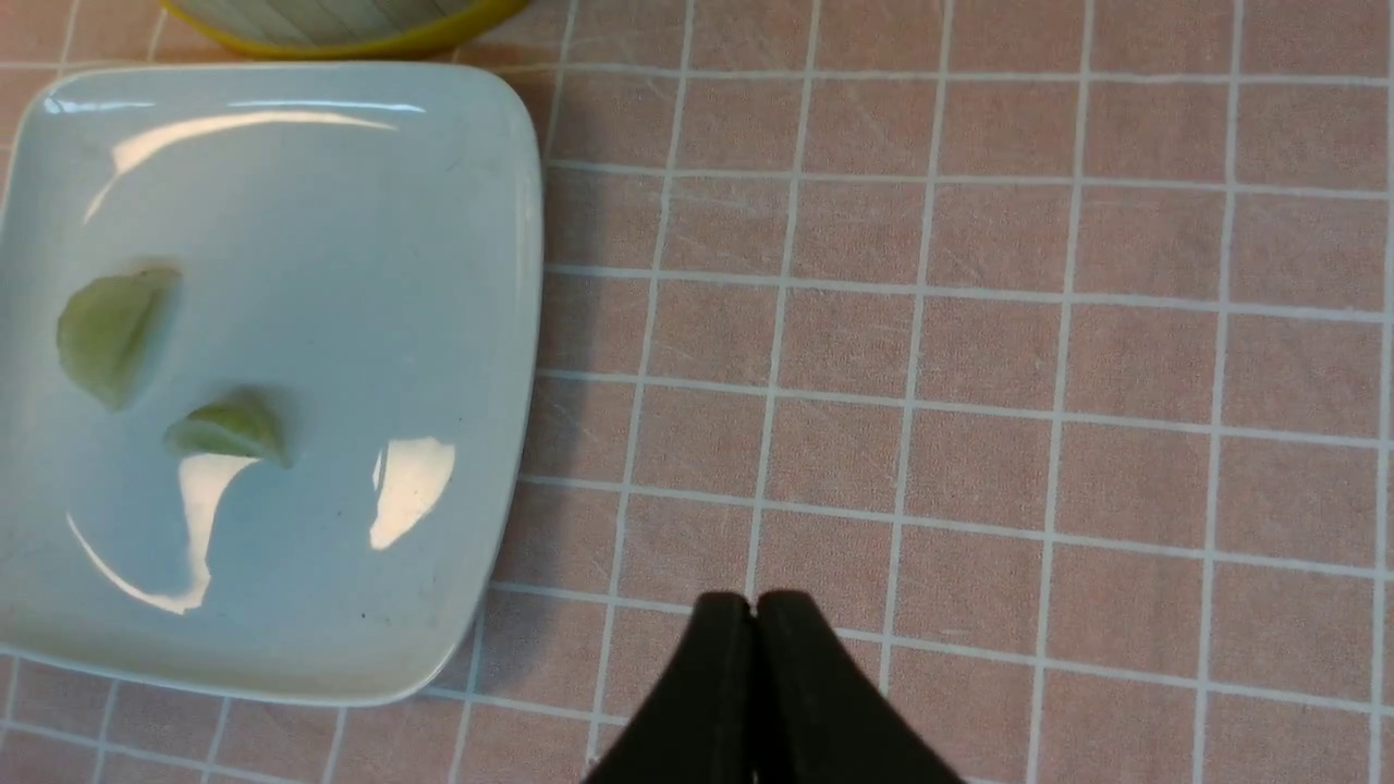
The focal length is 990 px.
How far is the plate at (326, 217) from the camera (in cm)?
37.6
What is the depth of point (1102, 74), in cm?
34.0
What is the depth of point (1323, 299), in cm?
31.3
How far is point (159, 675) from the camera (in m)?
0.362
